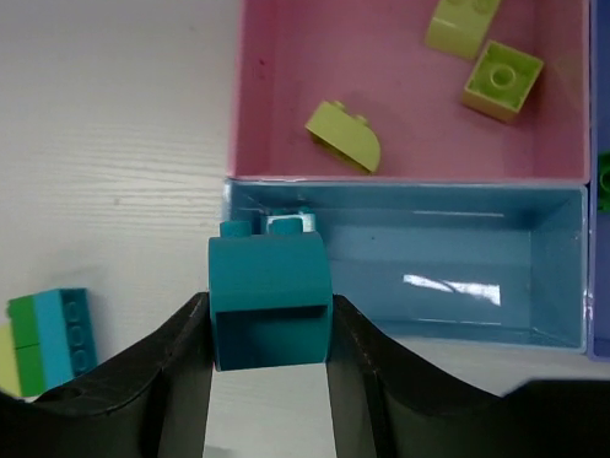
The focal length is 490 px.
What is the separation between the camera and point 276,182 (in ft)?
0.789

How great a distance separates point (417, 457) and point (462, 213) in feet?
0.818

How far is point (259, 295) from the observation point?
123 millimetres

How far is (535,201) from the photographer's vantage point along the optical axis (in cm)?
24.9

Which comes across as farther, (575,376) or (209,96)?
(209,96)

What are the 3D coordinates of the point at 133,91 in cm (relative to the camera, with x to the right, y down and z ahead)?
(-12.1, -9.7, 33.3)

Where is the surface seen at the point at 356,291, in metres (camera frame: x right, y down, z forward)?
(0.031, 0.038, 0.297)

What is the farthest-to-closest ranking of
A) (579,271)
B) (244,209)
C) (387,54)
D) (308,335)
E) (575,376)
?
(387,54)
(575,376)
(244,209)
(579,271)
(308,335)

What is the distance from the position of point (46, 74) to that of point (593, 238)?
36.0 centimetres

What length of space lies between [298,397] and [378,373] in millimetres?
228

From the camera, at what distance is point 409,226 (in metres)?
0.296

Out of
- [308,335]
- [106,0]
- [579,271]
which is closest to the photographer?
[308,335]

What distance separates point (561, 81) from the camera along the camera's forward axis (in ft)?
0.826

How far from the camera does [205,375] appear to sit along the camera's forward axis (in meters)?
0.121

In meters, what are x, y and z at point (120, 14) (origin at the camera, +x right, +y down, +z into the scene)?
(-0.133, -0.155, 0.341)

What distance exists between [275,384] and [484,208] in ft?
0.531

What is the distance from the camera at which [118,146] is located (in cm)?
33.0

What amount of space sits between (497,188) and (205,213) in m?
0.178

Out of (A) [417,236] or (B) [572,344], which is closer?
(B) [572,344]

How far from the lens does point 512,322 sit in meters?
0.283

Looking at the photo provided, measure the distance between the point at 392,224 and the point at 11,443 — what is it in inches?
10.63

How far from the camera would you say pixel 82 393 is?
7.1 cm

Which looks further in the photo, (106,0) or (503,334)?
(106,0)
